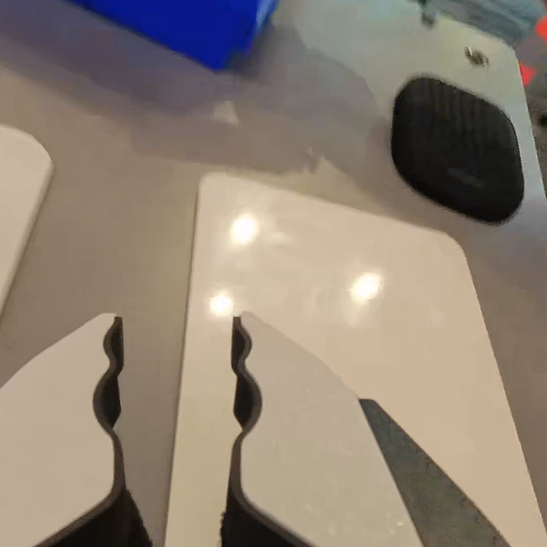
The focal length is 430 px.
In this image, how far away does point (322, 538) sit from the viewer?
6.2 centimetres

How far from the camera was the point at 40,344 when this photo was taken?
0.213 metres

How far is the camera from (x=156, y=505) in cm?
19.0

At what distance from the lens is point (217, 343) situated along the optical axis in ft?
0.857

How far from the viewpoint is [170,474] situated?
0.664 ft

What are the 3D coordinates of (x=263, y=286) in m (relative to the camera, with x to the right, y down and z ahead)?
(-0.011, 0.012, 0.304)

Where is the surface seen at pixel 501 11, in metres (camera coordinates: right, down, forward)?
(1.378, -1.620, 3.648)

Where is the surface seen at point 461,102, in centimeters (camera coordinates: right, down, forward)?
(17.4, -15.9, 53.1)

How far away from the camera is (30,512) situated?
0.182 feet

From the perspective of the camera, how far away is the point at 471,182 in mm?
449

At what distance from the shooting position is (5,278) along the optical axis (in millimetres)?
224

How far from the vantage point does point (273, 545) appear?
0.205 ft
